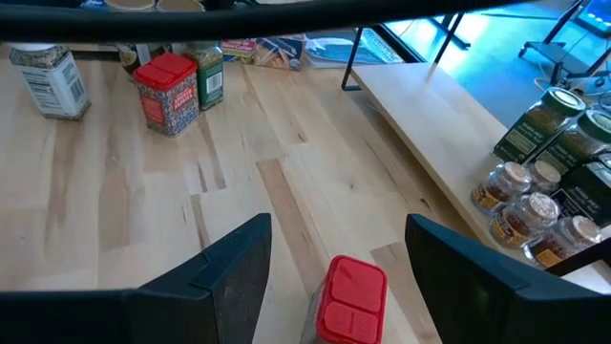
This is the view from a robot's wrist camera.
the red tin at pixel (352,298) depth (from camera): 23 cm.
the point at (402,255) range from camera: 36 cm.
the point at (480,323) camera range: 7 cm.
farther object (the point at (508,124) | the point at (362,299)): The point at (508,124).
